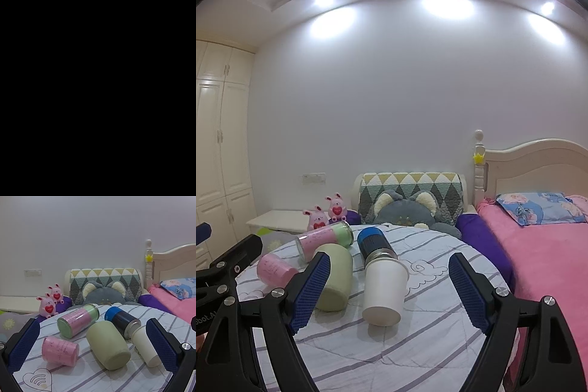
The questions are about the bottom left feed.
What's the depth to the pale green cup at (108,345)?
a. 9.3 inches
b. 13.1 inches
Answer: a
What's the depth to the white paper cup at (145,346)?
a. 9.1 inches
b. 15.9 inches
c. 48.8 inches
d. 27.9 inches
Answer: a
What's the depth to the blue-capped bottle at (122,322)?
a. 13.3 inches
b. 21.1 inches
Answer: a
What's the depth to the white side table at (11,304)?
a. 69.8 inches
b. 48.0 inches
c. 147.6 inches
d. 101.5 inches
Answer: b
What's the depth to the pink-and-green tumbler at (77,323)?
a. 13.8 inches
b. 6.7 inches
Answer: a
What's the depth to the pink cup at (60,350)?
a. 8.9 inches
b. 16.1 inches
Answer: a
